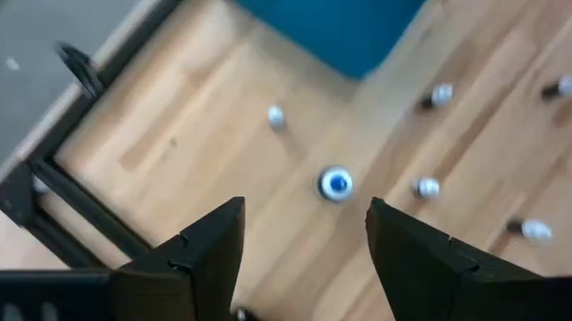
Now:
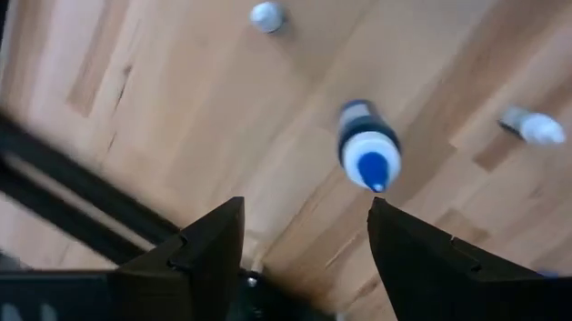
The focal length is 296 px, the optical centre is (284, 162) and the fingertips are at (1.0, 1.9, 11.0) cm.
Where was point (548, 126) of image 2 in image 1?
[434, 183]
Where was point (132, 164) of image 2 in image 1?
[155, 212]
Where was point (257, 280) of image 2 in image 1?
[246, 316]
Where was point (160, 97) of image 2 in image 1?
[193, 162]
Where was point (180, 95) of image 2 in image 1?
[208, 162]
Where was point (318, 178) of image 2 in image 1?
[297, 227]
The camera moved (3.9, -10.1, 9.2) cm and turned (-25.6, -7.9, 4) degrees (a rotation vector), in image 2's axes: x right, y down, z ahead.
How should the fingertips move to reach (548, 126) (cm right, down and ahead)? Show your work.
In image 1: (434, 183)
Lens distortion: small
With the camera's turn undone = (434, 183) rotated by (25.6, 7.9, -4) degrees = (502, 26)
Disparity in y = 26 - 126 = -100 px
Pixels from centre = 26 - 162 = -136 px
Depth = (focal length × move down - pixels from centre × move ahead) / disparity = (296 × (-10.1) - (-136) × 9.2) / (-100) = (-2989.6 - (-1251.2)) / (-100) = -1738.4 / (-100) = 17.4 cm
Right of the camera ≈ 15.8 cm
Down from the camera ≈ -2.1 cm
From the fingertips = (right, down, depth) - fingertips = (15.8, -2.1, 17.4) - (1.0, 1.9, 11.0) = (14.8, -4.0, 6.4) cm
Between the fingers? no
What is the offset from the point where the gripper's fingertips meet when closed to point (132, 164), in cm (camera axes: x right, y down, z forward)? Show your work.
In image 1: (155, 212)
Lens distortion: small
With the camera's turn undone = (155, 212) rotated by (25.6, 7.9, -4) degrees = (199, 85)
Disparity in y = 85 - 164 = -79 px
Pixels from centre = 85 - 162 = -77 px
Depth = (focal length × move down - pixels from centre × move ahead) / disparity = (296 × (-10.1) - (-77) × 9.2) / (-79) = (-2989.6 - (-708.4)) / (-79) = -2281.2 / (-79) = 28.9 cm
Right of the camera ≈ -15.0 cm
Down from the camera ≈ 0.1 cm
From the fingertips = (right, down, depth) - fingertips = (-15.0, 0.1, 28.9) - (1.0, 1.9, 11.0) = (-16.0, -1.8, 17.9) cm
Between the fingers? no
